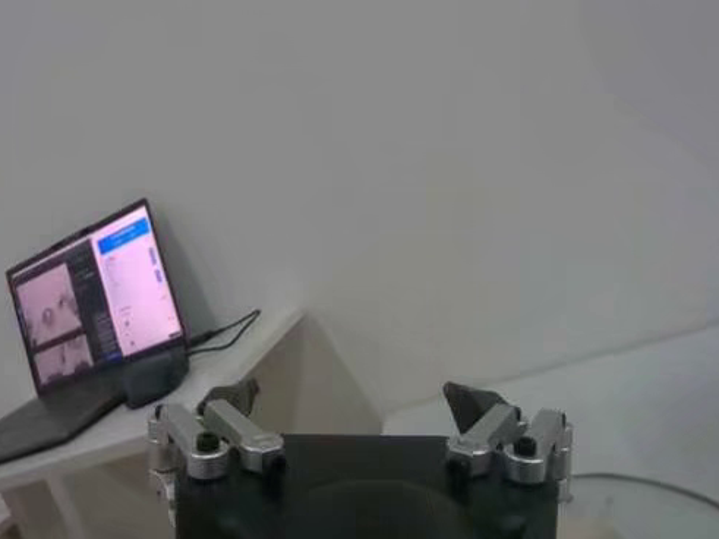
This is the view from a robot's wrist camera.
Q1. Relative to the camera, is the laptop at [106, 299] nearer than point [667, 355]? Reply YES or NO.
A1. NO.

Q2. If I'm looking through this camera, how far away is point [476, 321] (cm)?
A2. 68.8

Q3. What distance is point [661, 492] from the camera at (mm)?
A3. 407

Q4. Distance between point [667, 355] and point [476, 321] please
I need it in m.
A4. 0.227

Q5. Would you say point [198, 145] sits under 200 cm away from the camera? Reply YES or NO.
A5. YES.

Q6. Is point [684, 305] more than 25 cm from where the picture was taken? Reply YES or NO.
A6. YES.

